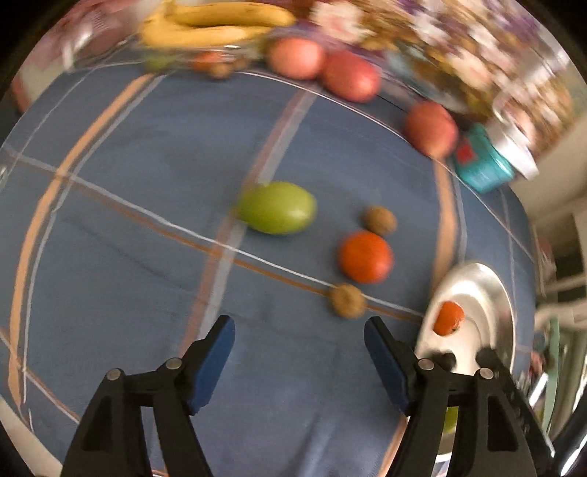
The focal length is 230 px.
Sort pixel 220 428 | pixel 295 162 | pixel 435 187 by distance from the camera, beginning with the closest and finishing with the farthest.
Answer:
pixel 220 428
pixel 295 162
pixel 435 187

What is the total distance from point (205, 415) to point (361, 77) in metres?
0.37

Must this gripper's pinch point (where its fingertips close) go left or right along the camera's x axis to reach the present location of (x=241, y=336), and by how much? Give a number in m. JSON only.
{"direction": "left", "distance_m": 0.038}

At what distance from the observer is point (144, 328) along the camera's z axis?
0.422 feet

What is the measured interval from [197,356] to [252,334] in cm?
7.6

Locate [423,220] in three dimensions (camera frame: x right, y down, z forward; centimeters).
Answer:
(13.2, -3.9, 20.8)

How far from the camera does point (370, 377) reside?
0.16m

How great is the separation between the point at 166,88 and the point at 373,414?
1.320 feet

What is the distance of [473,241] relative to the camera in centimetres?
22.5

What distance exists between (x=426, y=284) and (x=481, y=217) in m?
0.19

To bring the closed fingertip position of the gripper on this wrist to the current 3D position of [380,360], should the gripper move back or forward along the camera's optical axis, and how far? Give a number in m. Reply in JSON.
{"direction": "back", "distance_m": 0.047}

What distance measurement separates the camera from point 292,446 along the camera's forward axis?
5.15 inches

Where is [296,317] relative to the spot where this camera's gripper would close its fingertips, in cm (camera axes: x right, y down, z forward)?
(0.0, 0.8, 2.8)

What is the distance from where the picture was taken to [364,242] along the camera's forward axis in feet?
0.51

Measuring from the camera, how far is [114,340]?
119mm

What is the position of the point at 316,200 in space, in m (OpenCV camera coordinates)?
(0.016, -0.048, 0.185)

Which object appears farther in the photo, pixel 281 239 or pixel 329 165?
pixel 329 165

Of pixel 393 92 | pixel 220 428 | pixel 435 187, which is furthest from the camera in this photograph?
pixel 393 92

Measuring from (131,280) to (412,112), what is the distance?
34.9 cm

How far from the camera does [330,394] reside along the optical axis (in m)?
0.15

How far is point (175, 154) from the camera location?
16.3 centimetres

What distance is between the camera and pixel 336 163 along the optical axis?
199mm

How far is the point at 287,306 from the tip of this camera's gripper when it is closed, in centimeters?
2.9

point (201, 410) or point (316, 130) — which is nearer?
point (201, 410)

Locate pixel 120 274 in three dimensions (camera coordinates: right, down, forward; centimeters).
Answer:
(-13.2, 1.3, 13.2)

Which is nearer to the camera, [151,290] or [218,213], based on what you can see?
[151,290]

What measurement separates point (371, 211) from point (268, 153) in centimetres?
10.4
